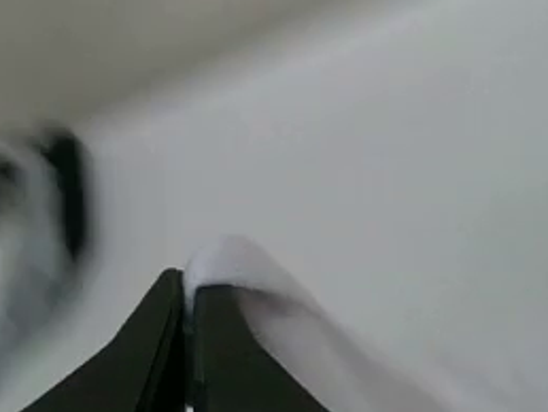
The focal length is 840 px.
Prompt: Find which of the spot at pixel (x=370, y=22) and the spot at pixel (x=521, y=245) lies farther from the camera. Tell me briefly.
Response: Looks like the spot at pixel (x=370, y=22).

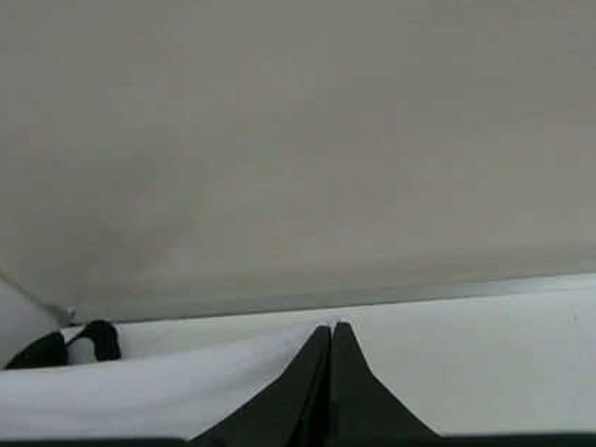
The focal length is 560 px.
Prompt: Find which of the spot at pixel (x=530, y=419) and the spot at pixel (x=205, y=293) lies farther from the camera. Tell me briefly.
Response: Looks like the spot at pixel (x=205, y=293).

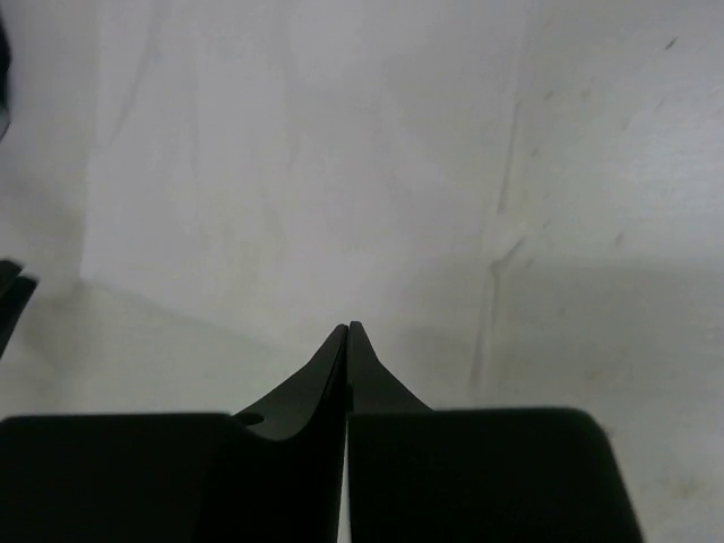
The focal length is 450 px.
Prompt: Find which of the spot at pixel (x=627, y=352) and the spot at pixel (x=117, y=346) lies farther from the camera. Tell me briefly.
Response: Looks like the spot at pixel (x=117, y=346).

